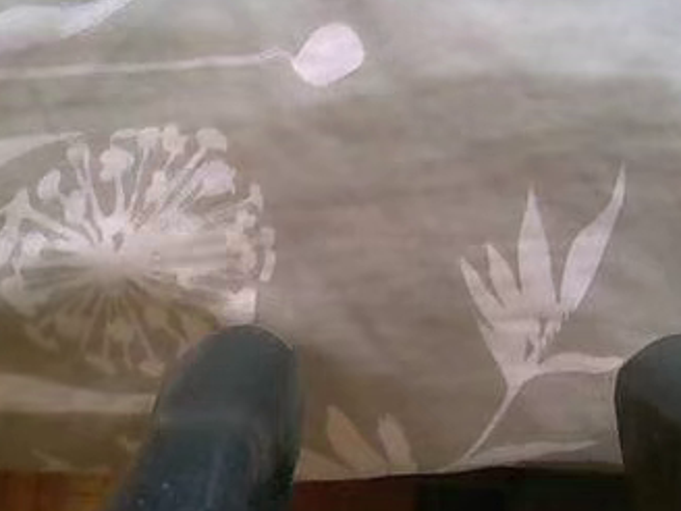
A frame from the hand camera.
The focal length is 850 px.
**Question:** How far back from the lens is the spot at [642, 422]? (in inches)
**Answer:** 4in

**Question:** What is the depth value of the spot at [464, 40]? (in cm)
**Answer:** 26cm

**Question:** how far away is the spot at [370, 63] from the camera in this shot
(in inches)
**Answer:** 10in

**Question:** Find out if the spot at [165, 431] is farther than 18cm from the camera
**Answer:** nope

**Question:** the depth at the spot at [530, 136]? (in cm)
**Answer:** 25cm

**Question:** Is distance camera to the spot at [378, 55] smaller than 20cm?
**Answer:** nope

